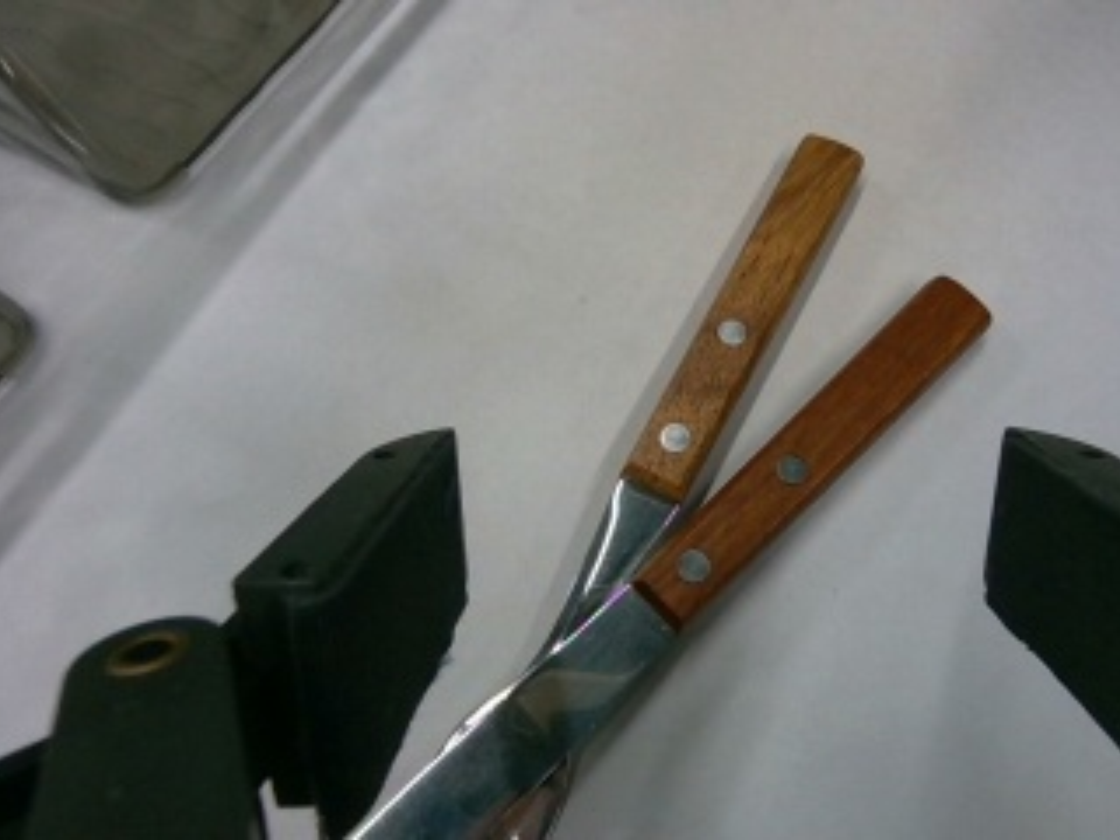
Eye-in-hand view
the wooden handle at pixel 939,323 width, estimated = 1.3 centimeters
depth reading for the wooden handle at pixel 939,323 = 16.2 centimeters
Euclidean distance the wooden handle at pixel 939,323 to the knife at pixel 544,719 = 11.2 centimeters
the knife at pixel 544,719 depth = 12.9 centimeters
